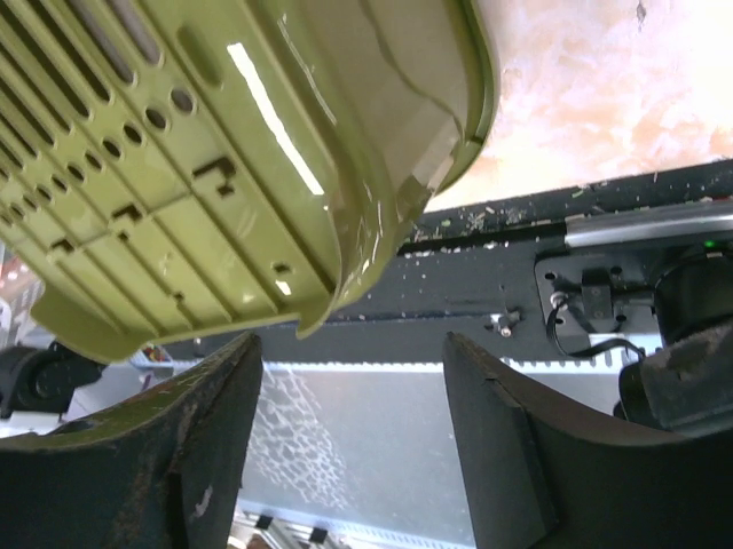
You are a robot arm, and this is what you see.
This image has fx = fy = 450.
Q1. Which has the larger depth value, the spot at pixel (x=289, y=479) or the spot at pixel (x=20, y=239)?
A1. I think the spot at pixel (x=289, y=479).

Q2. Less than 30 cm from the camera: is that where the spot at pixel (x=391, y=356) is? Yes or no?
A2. no

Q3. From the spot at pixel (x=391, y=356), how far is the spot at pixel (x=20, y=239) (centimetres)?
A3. 29.2 cm or so.

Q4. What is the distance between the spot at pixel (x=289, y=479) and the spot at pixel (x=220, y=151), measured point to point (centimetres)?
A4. About 62.5 cm, straight-line.

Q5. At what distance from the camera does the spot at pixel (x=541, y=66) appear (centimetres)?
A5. 24.0 cm.

